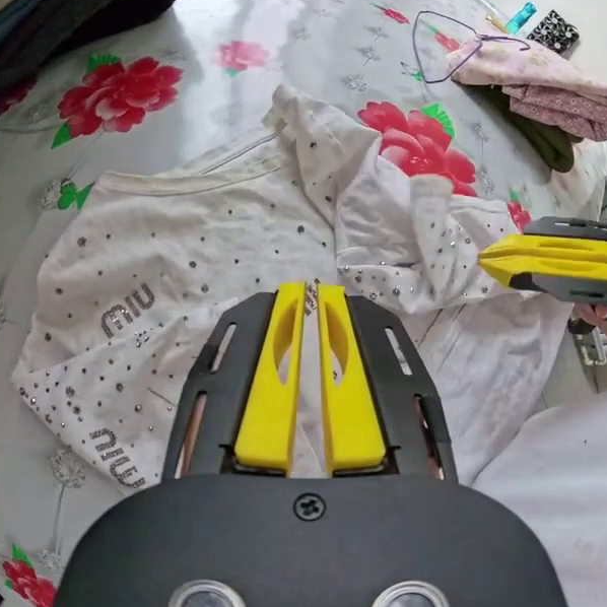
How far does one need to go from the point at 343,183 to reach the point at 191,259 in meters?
0.173

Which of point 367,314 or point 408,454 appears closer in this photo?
point 408,454

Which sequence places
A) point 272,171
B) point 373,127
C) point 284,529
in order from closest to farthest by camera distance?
point 284,529, point 272,171, point 373,127

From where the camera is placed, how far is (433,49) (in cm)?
45.5

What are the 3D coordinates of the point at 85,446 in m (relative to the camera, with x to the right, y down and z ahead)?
(-0.158, 0.105, 0.159)

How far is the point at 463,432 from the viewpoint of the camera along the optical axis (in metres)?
0.257

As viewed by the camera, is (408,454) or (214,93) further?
(214,93)

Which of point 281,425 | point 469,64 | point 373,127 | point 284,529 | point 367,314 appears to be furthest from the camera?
point 469,64

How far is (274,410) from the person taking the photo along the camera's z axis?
0.073 m

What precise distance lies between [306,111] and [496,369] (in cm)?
36.2

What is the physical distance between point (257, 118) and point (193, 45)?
189 mm

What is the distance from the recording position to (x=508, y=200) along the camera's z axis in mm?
374

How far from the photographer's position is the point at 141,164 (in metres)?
0.239

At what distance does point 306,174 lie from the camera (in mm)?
274

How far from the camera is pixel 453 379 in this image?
271 mm

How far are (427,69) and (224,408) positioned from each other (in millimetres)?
652

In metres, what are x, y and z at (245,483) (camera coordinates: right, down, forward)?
(-0.012, 0.037, 0.052)

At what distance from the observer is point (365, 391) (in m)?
0.078

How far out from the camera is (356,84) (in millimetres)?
340

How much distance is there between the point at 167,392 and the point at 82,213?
158 millimetres

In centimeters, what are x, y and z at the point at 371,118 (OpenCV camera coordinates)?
(8.9, -24.8, 32.7)

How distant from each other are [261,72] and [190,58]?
0.103m

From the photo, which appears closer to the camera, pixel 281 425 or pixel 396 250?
pixel 281 425
